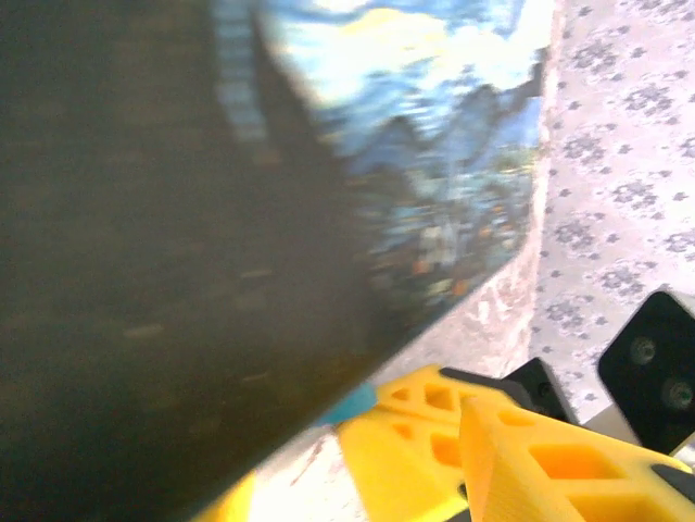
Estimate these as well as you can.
What's the distance to the surface at (x=504, y=493) from the camera position in centimetres? Just the number. Answer: 6.6
Can you tell if the surface at (x=469, y=460) is more than 20 cm away from the camera? Answer: No
Taking depth into account, what's the distance between the surface at (x=330, y=481) and the surface at (x=578, y=213) in centimetres? Just the number. Answer: 53.2
